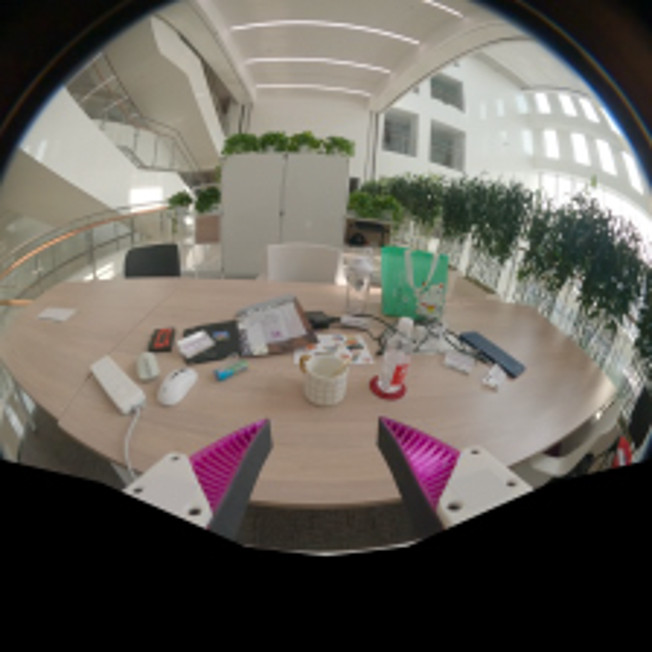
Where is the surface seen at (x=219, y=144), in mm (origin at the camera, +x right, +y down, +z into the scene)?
(-2844, -4760, 4948)

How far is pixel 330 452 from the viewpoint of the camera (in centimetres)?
41.0

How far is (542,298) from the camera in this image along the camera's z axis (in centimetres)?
195.7

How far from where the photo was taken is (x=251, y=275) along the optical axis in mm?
3068

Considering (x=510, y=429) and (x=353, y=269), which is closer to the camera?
(x=510, y=429)

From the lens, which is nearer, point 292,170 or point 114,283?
point 114,283

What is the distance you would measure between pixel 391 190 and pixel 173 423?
490.9cm

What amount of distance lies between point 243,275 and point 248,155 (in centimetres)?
151.2

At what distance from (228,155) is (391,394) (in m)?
3.089

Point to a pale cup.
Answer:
(327, 371)

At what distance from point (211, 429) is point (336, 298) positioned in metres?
0.758

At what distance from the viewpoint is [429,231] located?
3.647 metres

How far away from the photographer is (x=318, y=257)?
1.232m

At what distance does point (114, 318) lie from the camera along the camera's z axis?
2.339 ft

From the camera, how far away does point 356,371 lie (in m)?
0.632

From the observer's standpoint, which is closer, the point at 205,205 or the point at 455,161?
the point at 205,205

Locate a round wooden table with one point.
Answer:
(88, 327)

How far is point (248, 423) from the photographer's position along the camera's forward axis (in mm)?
447

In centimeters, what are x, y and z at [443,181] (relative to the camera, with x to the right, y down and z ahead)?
(176.1, -216.1, 310.6)

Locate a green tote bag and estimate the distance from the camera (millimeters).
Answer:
(403, 280), 873 millimeters
